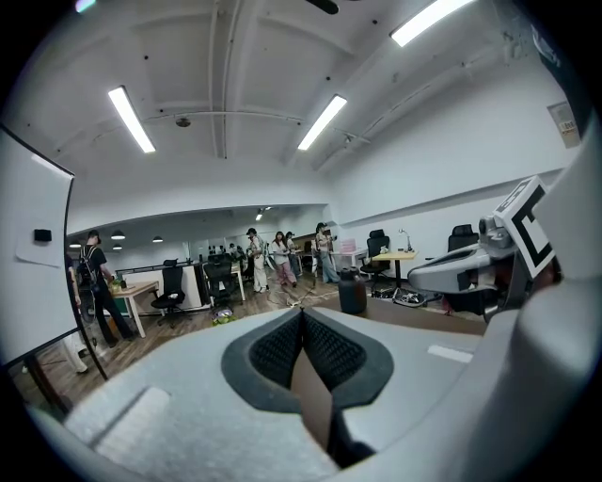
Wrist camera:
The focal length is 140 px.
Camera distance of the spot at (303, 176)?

around 3.72 meters

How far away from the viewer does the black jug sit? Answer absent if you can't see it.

around 0.61 meters

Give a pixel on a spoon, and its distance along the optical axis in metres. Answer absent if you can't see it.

absent

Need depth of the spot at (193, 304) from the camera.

around 2.38 meters

